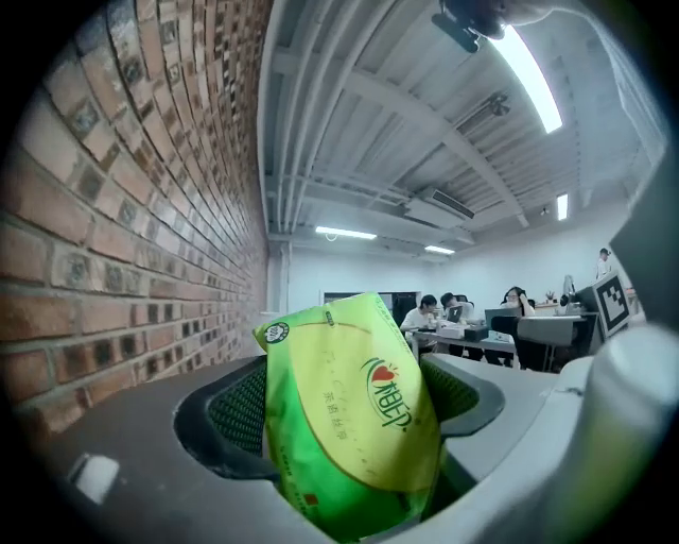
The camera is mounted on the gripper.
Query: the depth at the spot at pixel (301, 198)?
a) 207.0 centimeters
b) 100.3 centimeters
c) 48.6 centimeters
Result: a) 207.0 centimeters
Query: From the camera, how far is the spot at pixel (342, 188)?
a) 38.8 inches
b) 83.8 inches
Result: b) 83.8 inches
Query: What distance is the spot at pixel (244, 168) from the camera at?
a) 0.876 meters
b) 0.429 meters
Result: a) 0.876 meters
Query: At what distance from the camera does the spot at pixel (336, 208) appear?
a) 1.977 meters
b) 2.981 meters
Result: b) 2.981 meters
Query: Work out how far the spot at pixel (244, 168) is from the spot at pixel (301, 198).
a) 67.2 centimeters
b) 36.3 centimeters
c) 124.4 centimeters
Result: c) 124.4 centimeters
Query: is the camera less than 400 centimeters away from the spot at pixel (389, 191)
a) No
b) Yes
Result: b) Yes
